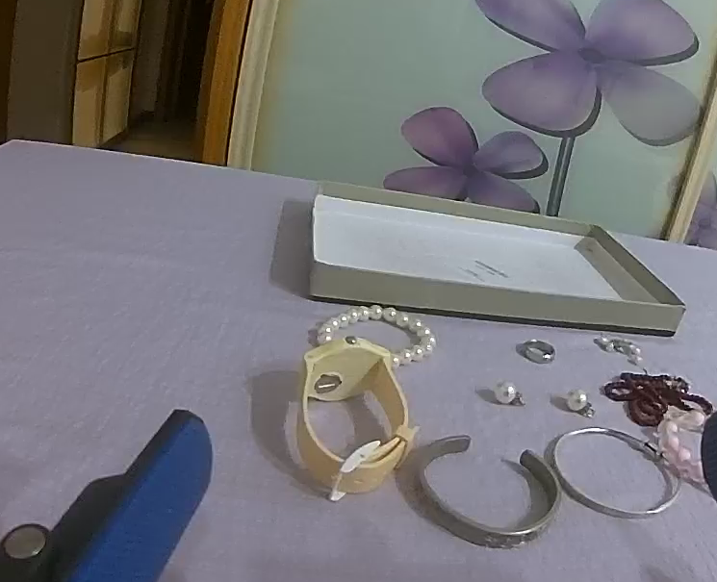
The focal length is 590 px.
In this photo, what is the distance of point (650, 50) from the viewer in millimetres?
881

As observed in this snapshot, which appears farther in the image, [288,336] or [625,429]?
[288,336]

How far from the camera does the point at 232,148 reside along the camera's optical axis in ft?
3.062

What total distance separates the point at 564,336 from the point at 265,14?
2.296 feet

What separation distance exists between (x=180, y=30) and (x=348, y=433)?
406.1cm

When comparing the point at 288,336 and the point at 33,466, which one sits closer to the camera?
the point at 33,466

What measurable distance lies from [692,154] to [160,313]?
1.005m

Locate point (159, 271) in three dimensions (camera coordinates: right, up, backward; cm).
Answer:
(-13.9, 1.2, -39.6)

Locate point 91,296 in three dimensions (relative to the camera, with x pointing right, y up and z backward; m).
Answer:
(-0.171, -0.006, -0.349)

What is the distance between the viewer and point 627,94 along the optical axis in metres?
0.920

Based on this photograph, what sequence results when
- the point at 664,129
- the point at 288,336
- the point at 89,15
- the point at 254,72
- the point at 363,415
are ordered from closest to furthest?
the point at 363,415, the point at 288,336, the point at 254,72, the point at 664,129, the point at 89,15

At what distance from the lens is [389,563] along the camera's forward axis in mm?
213

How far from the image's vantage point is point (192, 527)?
0.699ft

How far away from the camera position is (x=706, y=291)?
538mm

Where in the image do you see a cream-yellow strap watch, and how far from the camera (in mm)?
(354,414), 298 mm

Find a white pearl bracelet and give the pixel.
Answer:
[381, 332]

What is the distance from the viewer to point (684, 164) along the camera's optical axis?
0.978 metres

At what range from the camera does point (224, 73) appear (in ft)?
2.855

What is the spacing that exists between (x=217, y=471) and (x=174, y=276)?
185 mm
